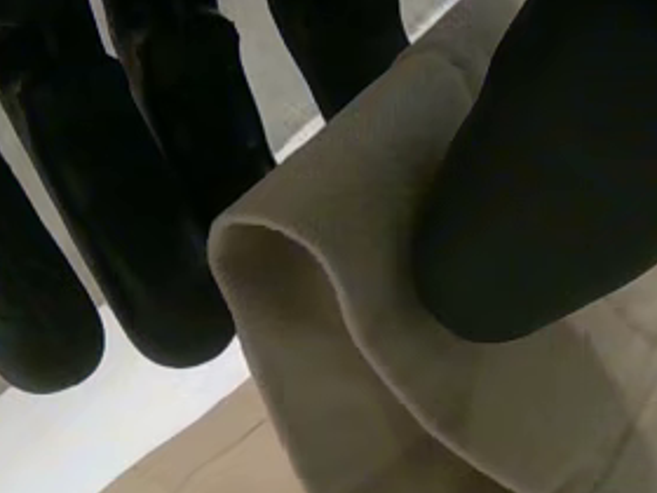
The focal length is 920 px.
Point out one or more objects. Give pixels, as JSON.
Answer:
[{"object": "hem", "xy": [308, 296]}]

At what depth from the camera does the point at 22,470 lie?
2.069 ft

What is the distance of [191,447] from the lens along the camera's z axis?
18.41 inches

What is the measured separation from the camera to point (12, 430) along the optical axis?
706mm

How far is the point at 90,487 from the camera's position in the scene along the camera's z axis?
55.3cm

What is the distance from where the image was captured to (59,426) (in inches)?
25.99

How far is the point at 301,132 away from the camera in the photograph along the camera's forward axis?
977 mm

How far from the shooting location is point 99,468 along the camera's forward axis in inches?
22.35

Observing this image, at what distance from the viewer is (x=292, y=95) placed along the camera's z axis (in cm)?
97.4
